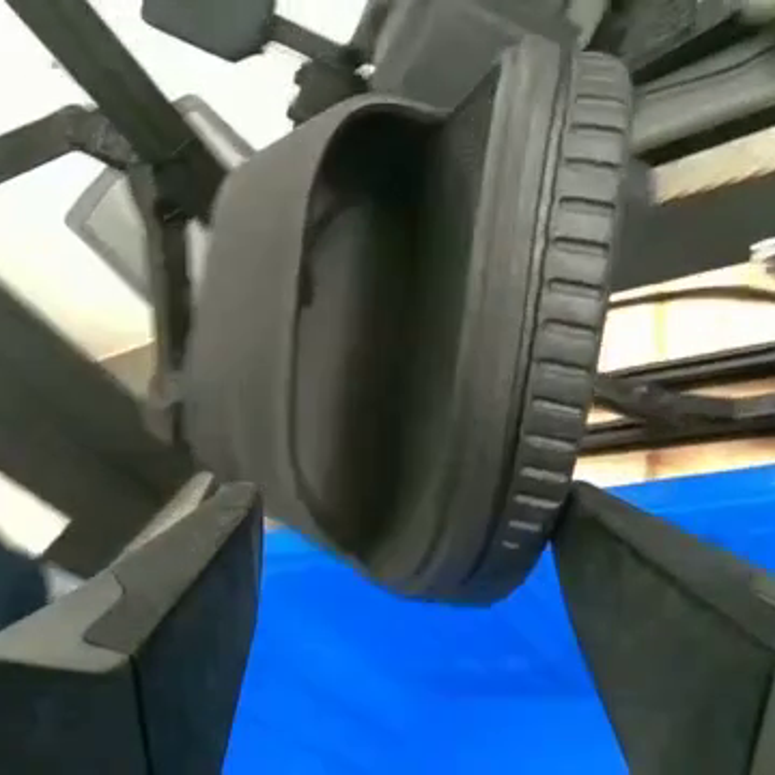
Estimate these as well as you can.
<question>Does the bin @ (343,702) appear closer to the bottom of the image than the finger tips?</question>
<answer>yes</answer>
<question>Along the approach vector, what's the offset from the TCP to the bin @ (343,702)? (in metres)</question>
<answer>0.221 metres</answer>
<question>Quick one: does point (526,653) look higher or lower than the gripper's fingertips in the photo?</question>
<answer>lower</answer>
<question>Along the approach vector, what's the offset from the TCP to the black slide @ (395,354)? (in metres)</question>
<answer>0.018 metres</answer>
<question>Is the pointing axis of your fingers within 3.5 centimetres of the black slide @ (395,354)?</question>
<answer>yes</answer>
